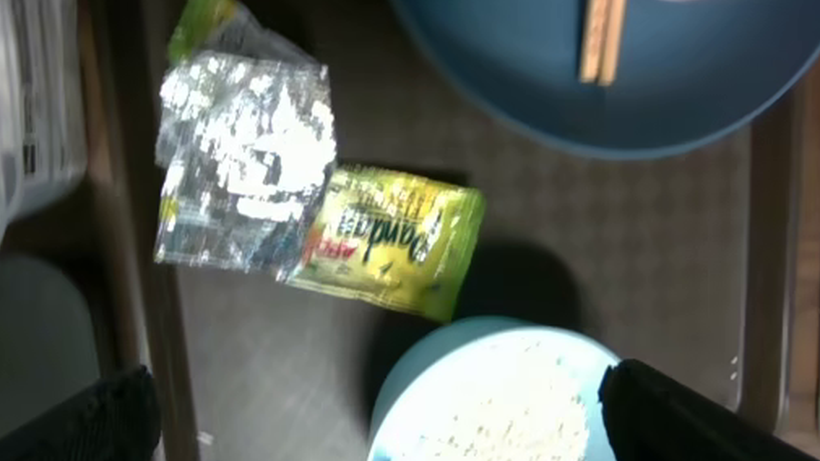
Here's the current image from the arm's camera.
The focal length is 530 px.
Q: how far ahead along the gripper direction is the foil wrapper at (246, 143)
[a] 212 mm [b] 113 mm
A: [b] 113 mm
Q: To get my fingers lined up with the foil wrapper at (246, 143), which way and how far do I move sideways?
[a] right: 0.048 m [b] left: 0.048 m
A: [b] left: 0.048 m
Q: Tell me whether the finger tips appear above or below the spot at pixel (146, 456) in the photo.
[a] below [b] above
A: [b] above
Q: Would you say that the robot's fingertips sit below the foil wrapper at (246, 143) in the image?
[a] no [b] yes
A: [b] yes
